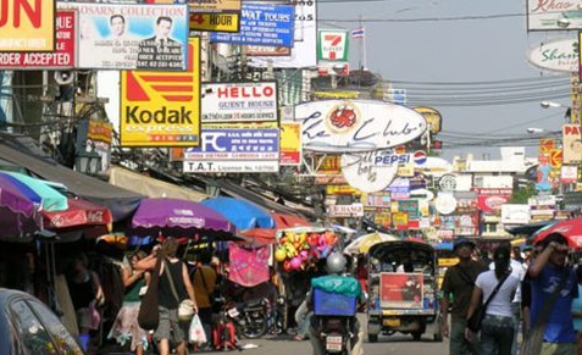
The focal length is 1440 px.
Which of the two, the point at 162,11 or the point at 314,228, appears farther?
the point at 314,228

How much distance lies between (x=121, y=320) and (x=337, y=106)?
2062cm

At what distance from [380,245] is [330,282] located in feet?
50.7

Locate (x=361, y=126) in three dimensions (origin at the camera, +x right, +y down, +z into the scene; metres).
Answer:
(1.99, -1.44, 40.70)

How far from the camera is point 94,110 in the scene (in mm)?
25473

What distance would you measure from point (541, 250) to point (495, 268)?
2075mm

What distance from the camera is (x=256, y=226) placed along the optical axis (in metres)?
27.2

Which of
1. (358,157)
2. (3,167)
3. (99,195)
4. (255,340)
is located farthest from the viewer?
(358,157)

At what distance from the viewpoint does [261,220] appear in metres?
27.0

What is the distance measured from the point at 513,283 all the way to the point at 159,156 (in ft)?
75.6

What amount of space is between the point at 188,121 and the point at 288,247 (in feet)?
15.0

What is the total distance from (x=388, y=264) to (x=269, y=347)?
7434 mm

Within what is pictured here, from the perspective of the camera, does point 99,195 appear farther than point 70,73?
No

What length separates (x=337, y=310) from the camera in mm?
17930

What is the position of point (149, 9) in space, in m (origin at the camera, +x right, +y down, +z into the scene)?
(-2.17, -2.58, 22.17)

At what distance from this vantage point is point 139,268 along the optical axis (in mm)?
20931

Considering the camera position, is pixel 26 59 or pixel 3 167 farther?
pixel 26 59

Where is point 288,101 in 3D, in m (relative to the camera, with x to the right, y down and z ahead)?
(-0.11, -3.53, 67.52)

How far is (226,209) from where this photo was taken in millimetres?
26310

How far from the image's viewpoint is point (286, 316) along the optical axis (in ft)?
102

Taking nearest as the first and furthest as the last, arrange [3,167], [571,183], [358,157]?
1. [3,167]
2. [358,157]
3. [571,183]

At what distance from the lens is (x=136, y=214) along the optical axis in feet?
69.0

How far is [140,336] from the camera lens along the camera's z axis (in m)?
21.8
